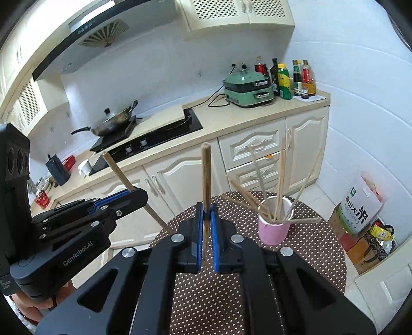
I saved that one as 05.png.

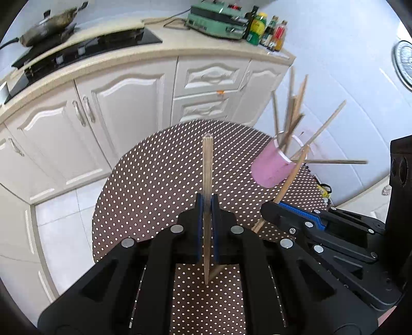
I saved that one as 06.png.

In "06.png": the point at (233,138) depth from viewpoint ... 40 centimeters
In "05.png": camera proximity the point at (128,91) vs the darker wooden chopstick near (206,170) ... the darker wooden chopstick near (206,170)
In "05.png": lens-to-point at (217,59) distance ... 100 centimeters
